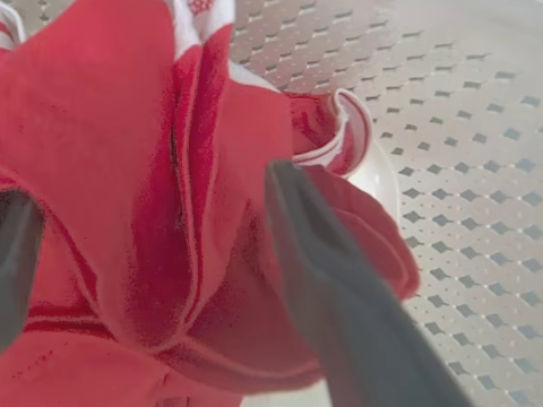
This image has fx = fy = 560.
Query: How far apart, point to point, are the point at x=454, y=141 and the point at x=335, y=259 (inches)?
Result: Around 7 inches, point to point.
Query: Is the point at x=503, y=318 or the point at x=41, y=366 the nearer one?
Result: The point at x=41, y=366 is nearer.
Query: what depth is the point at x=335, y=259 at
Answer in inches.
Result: Looks like 3 inches.
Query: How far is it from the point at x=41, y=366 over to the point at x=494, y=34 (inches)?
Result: That's roughly 7 inches.
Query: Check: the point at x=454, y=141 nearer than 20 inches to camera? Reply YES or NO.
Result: YES
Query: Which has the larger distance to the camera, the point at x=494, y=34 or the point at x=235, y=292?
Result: That's the point at x=494, y=34.
